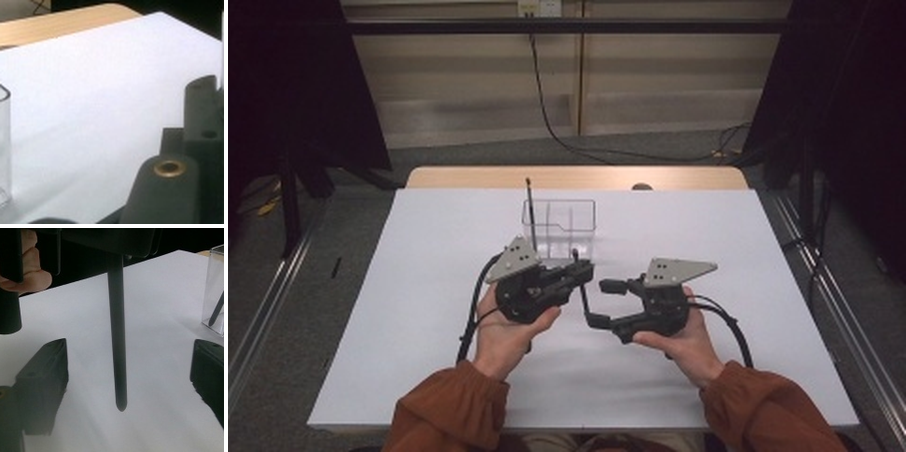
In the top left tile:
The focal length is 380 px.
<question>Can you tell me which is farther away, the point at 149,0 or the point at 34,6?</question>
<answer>The point at 34,6.</answer>
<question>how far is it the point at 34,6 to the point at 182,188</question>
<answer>2095 mm.</answer>
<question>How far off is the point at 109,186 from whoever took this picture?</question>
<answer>297 mm.</answer>
